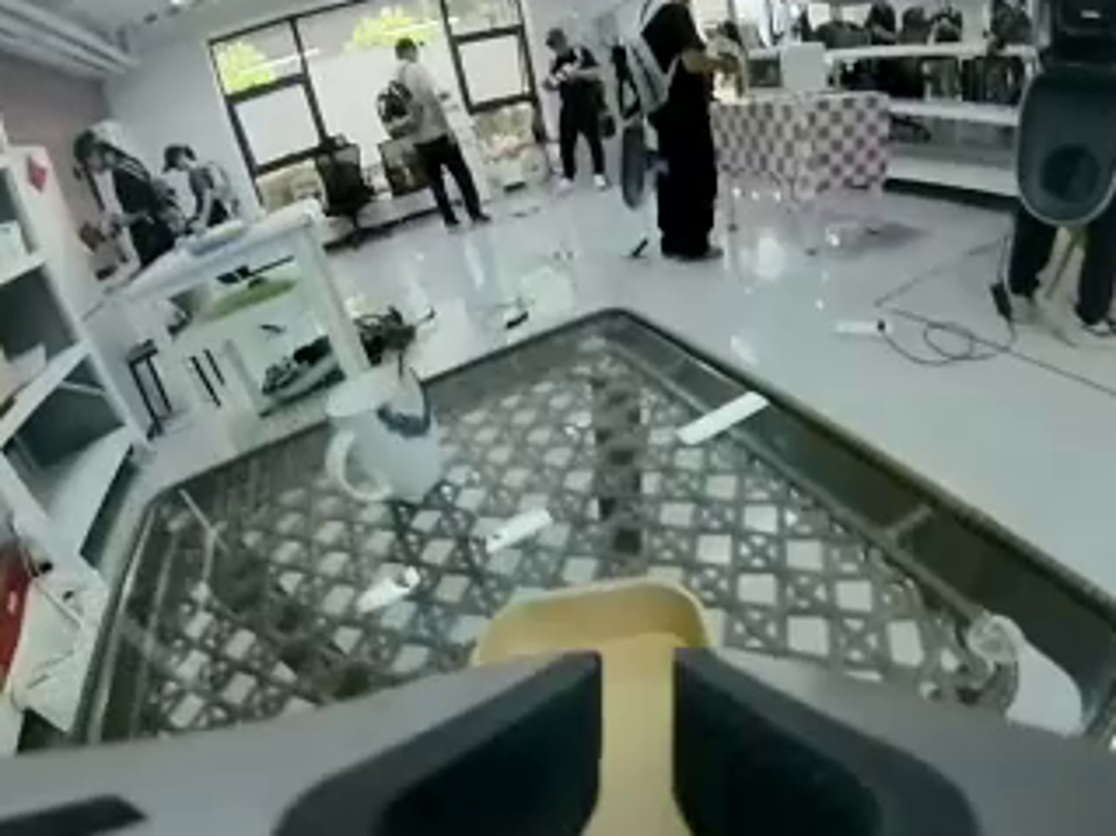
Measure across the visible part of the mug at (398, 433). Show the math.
Real size ~ 7.3 cm
Edges: (337, 433), (435, 433)
Apparent size = 435 - 337 = 98 px
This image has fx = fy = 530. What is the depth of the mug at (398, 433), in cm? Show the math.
Depth = focal length * real size / apparent size = 530 * 7.3 / 98 = 39.5 cm
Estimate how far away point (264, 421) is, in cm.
204.7
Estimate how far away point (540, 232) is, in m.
3.856
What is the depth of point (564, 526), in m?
0.379
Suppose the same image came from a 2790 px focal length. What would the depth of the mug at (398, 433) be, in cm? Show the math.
Depth = focal length * real size / apparent size = 2790 * 7.3 / 98 = 207.8 cm
